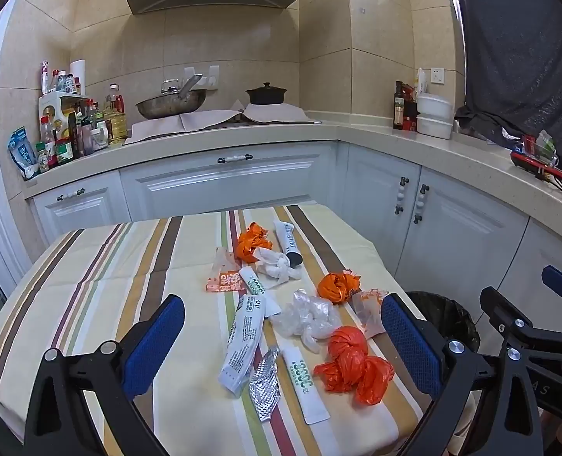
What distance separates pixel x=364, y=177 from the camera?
It's 80.2 centimeters away.
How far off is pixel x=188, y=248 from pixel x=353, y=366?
About 35.1 centimeters apart.
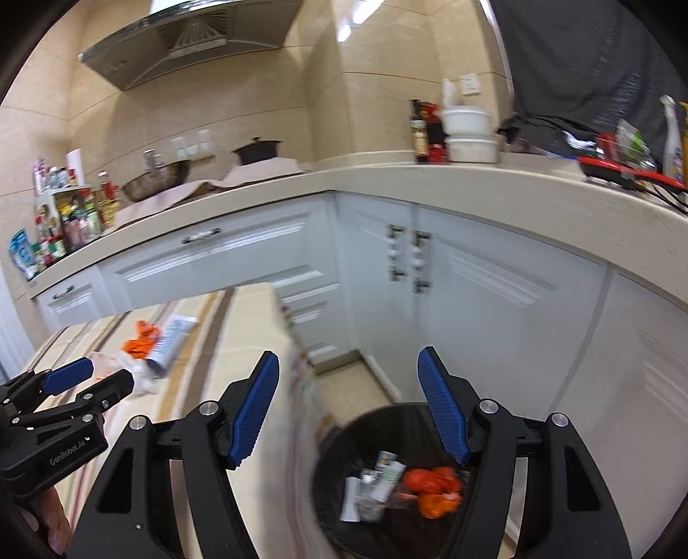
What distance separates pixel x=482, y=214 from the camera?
It's 27.1 centimeters away.
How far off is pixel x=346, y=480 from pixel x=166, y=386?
About 32.2 centimeters apart.
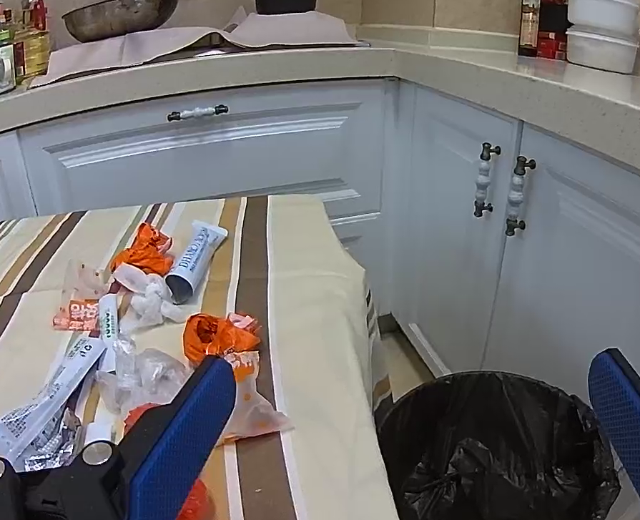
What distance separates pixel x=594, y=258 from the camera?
It's 44.7 centimeters away.
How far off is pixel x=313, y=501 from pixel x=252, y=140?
About 73.5 centimeters apart.
